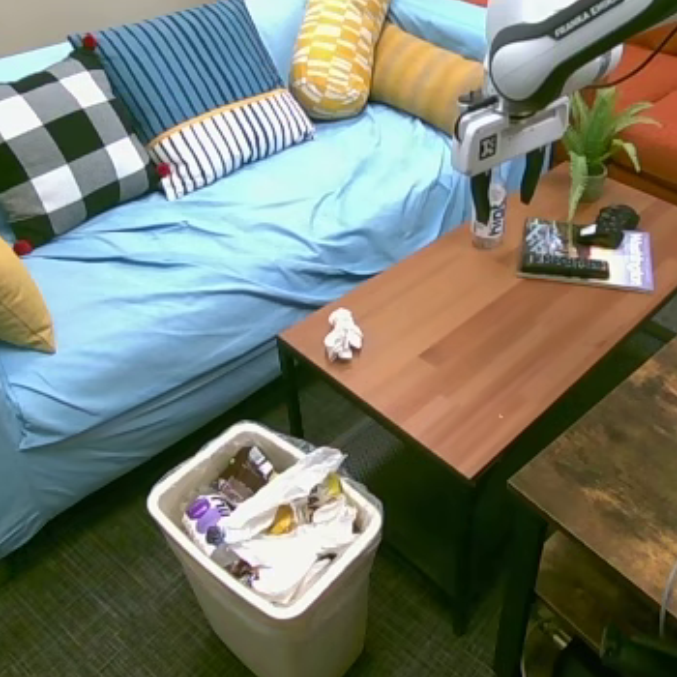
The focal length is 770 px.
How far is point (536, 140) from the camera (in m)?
1.081
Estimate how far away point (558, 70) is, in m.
0.825
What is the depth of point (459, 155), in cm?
101.1
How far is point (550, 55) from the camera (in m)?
0.823
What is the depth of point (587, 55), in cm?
80.0
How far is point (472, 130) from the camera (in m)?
0.987
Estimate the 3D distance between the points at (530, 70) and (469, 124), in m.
0.167
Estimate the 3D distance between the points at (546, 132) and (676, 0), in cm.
37.1
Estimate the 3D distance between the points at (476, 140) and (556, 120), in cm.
15.6
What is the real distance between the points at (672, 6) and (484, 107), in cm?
31.2
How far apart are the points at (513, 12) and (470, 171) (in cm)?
20.8
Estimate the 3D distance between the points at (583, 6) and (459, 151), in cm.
28.1
